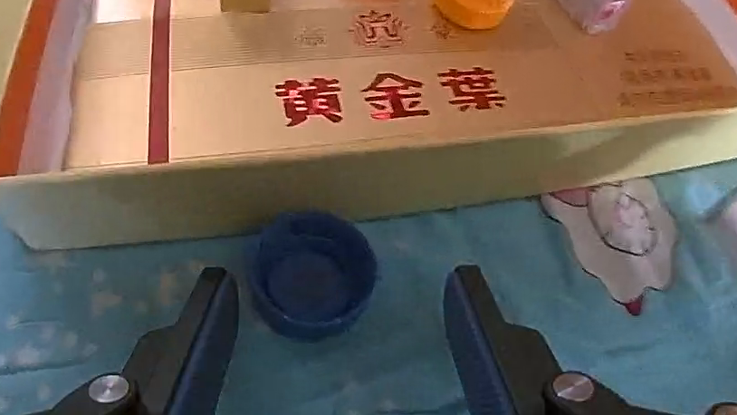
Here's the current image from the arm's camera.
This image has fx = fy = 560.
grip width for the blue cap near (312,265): 3 centimetres.
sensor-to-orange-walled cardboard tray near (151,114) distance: 16 centimetres.
